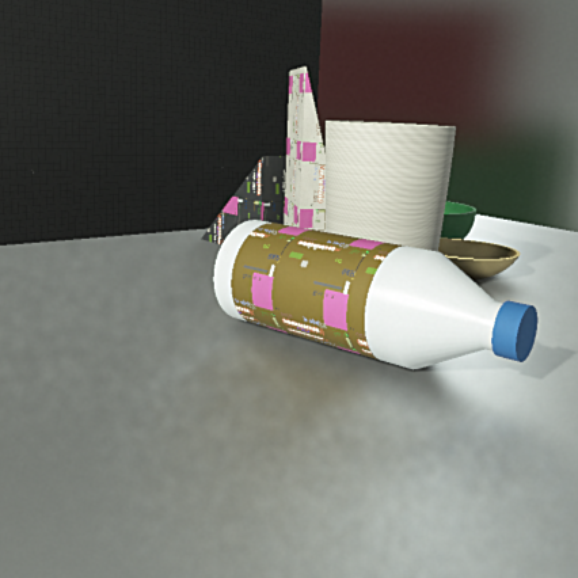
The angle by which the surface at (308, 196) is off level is 90°.
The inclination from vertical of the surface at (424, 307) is 18°.
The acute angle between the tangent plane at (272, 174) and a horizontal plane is 90°.
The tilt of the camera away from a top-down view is 75°.
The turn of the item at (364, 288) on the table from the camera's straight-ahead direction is 51°.
